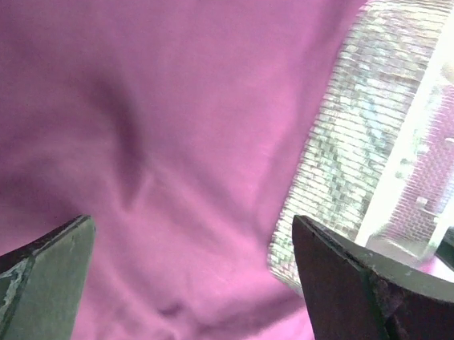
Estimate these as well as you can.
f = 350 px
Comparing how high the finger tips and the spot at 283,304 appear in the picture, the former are higher.
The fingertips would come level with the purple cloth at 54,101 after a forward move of 2.7 cm.
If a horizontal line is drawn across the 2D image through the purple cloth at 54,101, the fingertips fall below it.
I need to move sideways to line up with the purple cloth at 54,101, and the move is 5.3 cm to the left.
